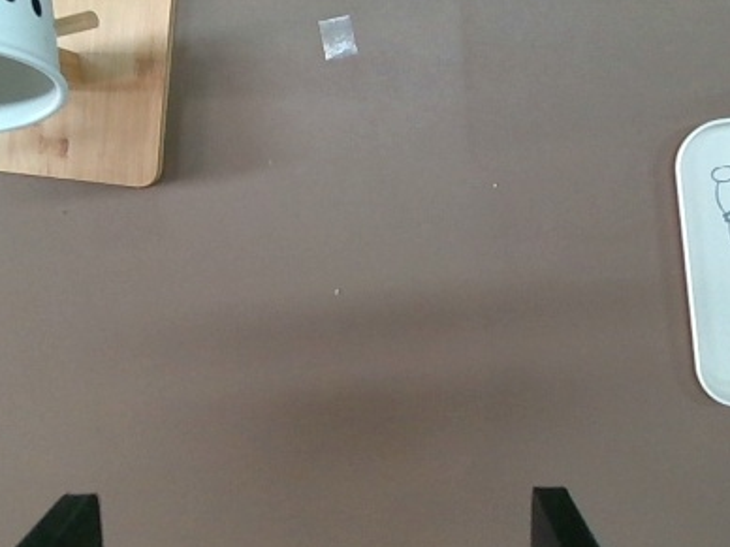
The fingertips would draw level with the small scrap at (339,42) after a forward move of 0.39 m.
